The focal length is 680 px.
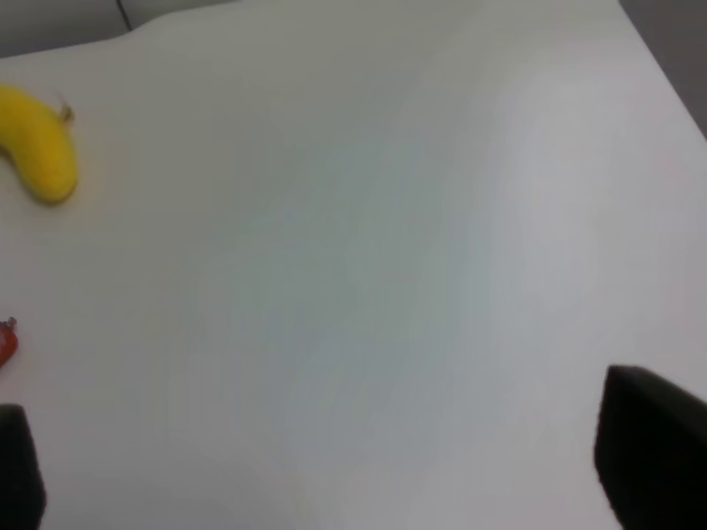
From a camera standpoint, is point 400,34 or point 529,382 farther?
point 400,34

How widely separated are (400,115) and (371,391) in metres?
0.227

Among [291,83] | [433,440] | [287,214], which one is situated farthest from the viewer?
[291,83]

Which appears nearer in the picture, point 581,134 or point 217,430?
point 217,430

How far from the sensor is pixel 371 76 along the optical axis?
0.543 m

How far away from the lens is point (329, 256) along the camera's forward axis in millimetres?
451

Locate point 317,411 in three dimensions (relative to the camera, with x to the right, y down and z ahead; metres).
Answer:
(-0.025, 0.077, 0.392)

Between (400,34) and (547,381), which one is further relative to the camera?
(400,34)

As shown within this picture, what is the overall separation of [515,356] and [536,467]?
66 mm

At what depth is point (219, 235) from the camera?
46.8cm

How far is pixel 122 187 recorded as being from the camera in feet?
1.633

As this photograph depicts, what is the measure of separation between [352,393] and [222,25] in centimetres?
36.4

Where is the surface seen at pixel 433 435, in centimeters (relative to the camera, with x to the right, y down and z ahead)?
(4.1, 8.8, 38.0)

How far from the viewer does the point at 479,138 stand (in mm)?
499

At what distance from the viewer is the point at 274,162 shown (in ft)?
1.642

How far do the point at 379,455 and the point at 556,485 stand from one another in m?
0.095

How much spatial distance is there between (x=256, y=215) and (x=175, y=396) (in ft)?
0.457

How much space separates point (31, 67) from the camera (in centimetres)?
57.9

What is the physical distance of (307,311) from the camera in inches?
16.91

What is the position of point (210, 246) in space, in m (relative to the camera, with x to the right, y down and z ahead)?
(-0.102, -0.022, 0.463)

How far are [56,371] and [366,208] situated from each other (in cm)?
22.4

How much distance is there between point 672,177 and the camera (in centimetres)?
46.7

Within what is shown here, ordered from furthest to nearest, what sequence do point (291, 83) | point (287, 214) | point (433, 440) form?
point (291, 83) → point (287, 214) → point (433, 440)
